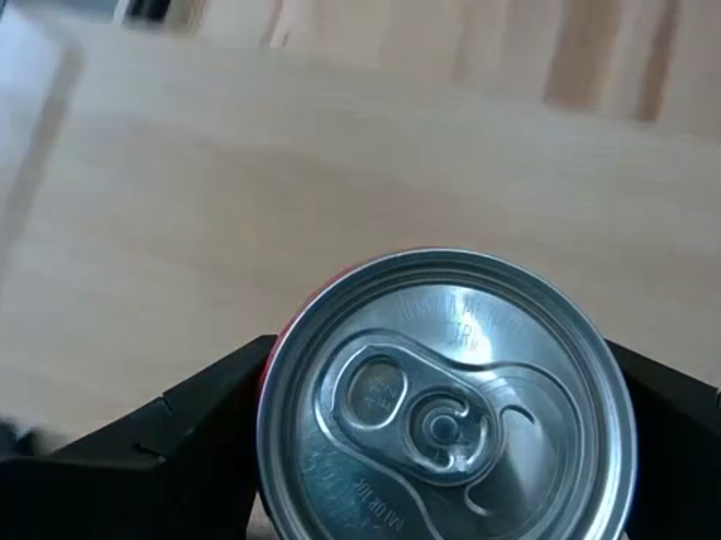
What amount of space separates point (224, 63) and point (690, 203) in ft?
0.732

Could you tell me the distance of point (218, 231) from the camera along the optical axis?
0.734 ft

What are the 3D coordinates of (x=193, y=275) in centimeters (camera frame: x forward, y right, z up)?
(22.2, -7.5, -0.2)

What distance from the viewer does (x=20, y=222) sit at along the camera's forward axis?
235mm

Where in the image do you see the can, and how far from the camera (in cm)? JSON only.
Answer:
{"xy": [446, 393], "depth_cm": 7.7}

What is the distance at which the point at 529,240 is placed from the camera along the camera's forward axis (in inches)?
8.19

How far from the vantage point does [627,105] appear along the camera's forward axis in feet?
1.190

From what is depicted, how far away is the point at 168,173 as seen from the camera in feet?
0.758

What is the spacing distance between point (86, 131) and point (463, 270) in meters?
0.226

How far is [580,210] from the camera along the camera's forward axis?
208mm

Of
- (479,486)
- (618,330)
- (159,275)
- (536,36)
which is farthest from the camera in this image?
(536,36)

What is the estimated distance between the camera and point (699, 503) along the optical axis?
6.5 cm

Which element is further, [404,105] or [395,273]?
[404,105]

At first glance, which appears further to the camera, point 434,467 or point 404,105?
point 404,105

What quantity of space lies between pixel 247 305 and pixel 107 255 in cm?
7.1

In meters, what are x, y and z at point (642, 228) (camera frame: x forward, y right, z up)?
(0.204, 0.122, 0.018)

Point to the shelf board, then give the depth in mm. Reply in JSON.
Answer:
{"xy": [347, 195], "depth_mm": 220}

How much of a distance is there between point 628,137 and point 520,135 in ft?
0.157

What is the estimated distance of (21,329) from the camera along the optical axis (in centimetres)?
22.6
